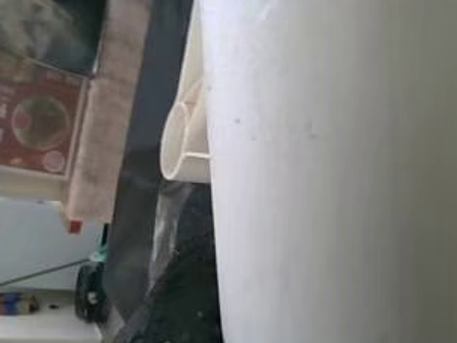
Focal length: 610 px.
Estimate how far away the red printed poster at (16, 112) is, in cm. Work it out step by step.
Actual size ≈ 16.5 cm
Endpoints: (6, 168), (26, 61)
Size in pixels = √((26 - 6)² + (168 - 61)²) = 109 px
Distance = focal length × actual size / size in pixels = 610 × 16.5 / 109 = 92.3 cm
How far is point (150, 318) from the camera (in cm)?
6.6
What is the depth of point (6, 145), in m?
0.921
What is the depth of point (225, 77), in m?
0.062
